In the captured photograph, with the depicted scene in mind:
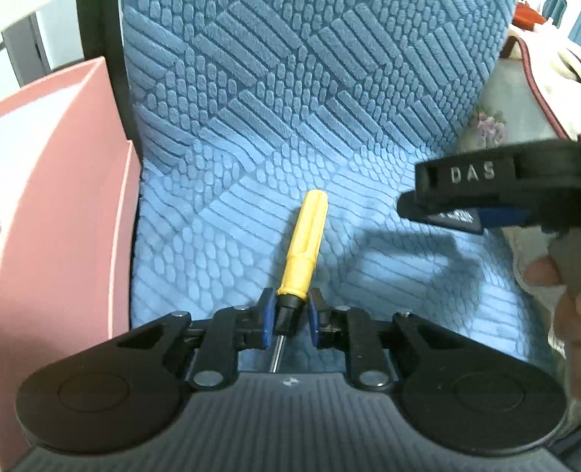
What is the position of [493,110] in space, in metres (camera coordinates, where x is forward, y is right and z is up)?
(0.246, 0.242, 0.147)

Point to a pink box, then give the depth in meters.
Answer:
(59, 204), 0.105 meters

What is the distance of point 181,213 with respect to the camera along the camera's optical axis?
0.222 meters

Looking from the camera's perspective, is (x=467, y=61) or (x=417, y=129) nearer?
(x=467, y=61)

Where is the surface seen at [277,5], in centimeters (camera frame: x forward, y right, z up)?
(16.2, -1.1, 17.5)

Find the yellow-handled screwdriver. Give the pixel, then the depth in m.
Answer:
[303,242], 0.182 m

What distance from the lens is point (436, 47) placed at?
200mm

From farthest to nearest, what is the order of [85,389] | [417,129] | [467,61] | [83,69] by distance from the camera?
[417,129] → [467,61] → [83,69] → [85,389]

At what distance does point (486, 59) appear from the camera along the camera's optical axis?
8.04 inches

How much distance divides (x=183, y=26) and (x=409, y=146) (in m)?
0.268

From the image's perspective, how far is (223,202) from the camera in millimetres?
234

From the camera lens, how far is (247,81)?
21.3 cm

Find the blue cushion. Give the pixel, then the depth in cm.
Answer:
(330, 125), 26.9 cm

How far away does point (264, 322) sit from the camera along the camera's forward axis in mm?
102

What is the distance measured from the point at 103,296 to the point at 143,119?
152mm

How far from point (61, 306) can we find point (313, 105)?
10.00 inches

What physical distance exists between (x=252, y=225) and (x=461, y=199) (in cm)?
15.7

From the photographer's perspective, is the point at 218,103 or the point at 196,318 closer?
the point at 196,318

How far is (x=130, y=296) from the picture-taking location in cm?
18.3

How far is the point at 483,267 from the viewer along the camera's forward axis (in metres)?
0.232
